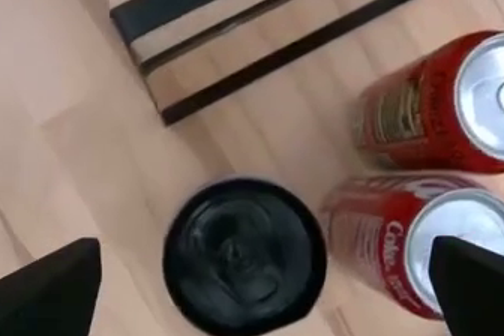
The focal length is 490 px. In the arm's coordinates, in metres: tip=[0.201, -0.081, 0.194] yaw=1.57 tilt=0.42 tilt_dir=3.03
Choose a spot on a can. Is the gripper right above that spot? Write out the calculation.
Can: pixel (471, 113)
Spot straight below the gripper: (250, 236)
Offset right in the image ≈ 0.097 m
Offset up in the image ≈ 0.049 m
Image right, in the arm's axes = (cos(yaw), sin(yaw)) = (cos(1.57), sin(1.57)) = (0.001, 1.000)
Image up, in the arm's axes = (-sin(yaw), cos(yaw)) = (-1.000, 0.001)
Move = offset right · image right + offset up · image up = 0.097 · (0.001, 1.000) + 0.049 · (-1.000, 0.001) = (-0.049, 0.097) m
New position = tip + move = (0.201, -0.081) + (-0.049, 0.097) = (0.152, 0.016) m
Distance to move = √((-0.049)² + 0.097²) = 0.109 m
Lined up (within 0.02 m)? 0.109 ≥ 0.02, so no
